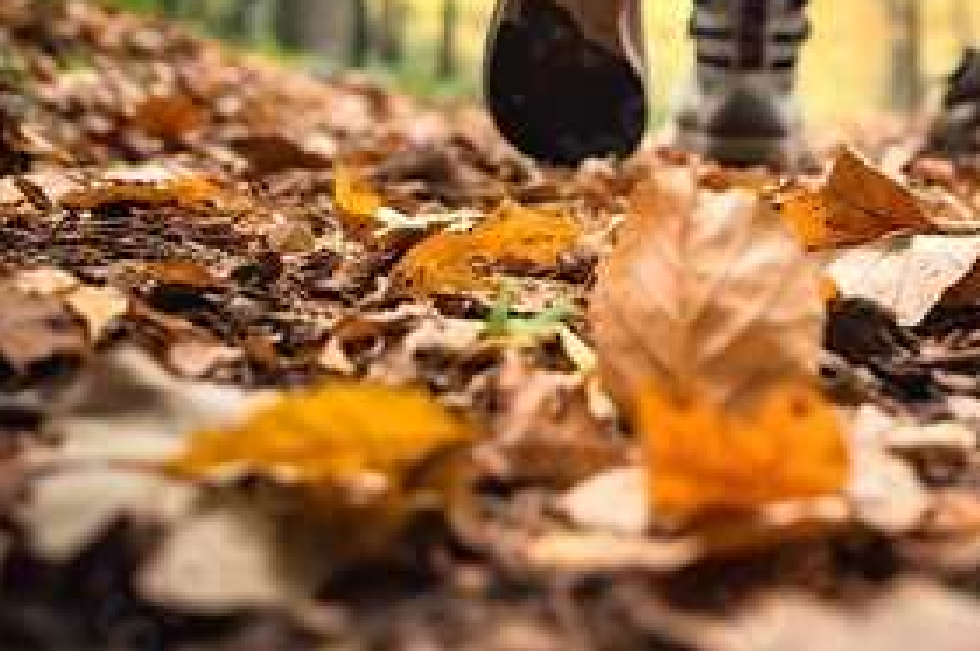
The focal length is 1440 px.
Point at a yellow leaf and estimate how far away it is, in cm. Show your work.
Position in the image: (330, 435)
Edge pixels: (166, 467), (470, 428)
Apparent span = √((470 - 166)² + (467 - 428)²) = 306 px
True span ≈ 7.8 cm
Depth = focal length × true span / apparent span = 1440 × 7.8 / 306 = 36.7 cm
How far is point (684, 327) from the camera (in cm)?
43.9
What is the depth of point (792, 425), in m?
0.347
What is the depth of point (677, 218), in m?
0.458
